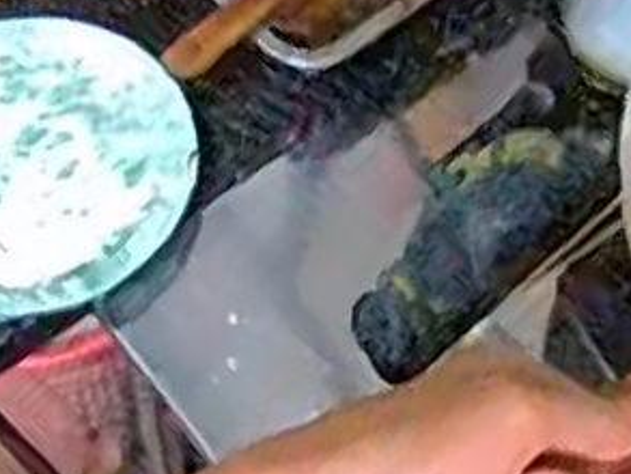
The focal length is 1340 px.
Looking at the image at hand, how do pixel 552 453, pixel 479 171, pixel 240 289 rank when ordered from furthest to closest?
pixel 240 289 → pixel 479 171 → pixel 552 453

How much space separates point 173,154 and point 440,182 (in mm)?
171

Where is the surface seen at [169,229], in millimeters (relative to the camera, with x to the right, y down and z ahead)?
(-90, -5, 822)

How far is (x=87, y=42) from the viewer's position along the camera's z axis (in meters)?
0.88

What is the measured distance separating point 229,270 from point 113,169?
0.12m

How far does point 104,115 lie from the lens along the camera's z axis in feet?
2.88

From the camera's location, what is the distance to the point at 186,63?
798mm

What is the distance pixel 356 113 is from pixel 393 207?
88 mm

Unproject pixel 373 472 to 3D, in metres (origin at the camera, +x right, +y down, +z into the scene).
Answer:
(0.016, 0.067, 0.390)

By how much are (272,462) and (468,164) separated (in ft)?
1.58

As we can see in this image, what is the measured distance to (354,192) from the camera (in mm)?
955

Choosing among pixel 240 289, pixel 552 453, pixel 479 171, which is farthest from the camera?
pixel 240 289

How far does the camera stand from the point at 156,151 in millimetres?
862

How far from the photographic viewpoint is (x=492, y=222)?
816 mm

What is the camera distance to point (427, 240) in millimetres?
822

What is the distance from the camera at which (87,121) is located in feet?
2.88

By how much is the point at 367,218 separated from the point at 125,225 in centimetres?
20.4

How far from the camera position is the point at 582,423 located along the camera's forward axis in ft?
1.33

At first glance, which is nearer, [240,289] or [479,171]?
[479,171]

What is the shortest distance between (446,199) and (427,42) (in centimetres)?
12.6

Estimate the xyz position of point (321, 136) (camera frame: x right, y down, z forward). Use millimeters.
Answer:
(4, -68, 909)

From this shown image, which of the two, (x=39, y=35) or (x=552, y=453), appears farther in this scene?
(x=39, y=35)
